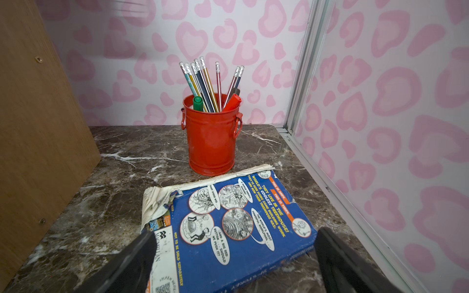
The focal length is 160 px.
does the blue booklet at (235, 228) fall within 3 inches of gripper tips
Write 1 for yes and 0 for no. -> 0
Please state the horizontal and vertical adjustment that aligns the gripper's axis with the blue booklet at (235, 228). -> left: 0.1 inches and down: 3.1 inches
